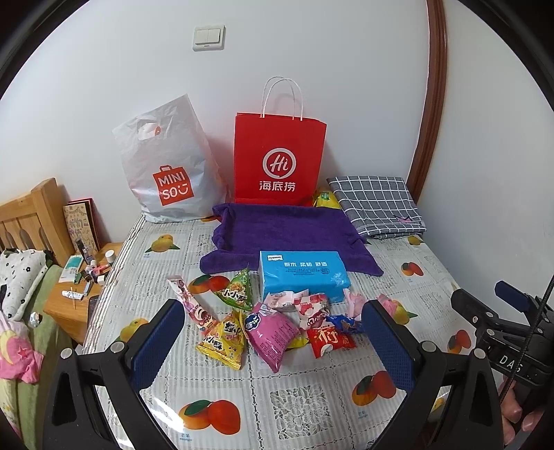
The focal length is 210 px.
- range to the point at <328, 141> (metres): 0.616
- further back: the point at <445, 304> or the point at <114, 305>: point at <445, 304>
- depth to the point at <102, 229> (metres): 0.653
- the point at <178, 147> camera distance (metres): 0.396
